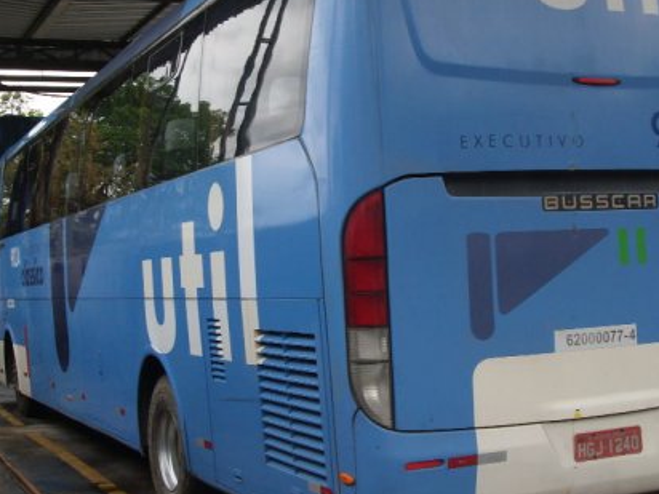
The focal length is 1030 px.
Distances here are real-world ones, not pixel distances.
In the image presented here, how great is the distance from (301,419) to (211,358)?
1.31m

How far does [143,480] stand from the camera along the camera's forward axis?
8688 mm

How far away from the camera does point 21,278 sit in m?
12.0

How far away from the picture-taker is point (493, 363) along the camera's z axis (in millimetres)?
4689

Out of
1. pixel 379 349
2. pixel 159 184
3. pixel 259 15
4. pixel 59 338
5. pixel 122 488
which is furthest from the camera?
pixel 59 338

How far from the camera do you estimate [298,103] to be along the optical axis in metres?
5.01

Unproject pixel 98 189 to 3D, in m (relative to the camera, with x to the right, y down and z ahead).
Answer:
(-1.92, -0.48, 8.59)

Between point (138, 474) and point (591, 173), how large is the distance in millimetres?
5486

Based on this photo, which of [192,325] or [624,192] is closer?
[624,192]

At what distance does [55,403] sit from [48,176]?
7.75 ft

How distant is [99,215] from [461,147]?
450 cm

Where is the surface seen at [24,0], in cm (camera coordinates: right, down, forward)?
(-462, -374, 1558)

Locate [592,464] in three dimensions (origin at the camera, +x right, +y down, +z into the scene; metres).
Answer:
(1.23, 1.01, 4.83)

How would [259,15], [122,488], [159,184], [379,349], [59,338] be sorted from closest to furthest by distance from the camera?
[379,349]
[259,15]
[159,184]
[122,488]
[59,338]

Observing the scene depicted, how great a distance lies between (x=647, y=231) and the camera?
5.07 metres

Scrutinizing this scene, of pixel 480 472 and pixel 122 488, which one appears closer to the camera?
pixel 480 472

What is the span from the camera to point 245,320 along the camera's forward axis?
18.5 feet

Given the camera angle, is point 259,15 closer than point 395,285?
No

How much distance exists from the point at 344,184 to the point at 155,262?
2.82 m

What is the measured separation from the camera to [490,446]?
4610 millimetres

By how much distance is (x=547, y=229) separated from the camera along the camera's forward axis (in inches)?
190

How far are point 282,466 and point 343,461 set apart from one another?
71 centimetres

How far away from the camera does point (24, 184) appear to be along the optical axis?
39.1 feet
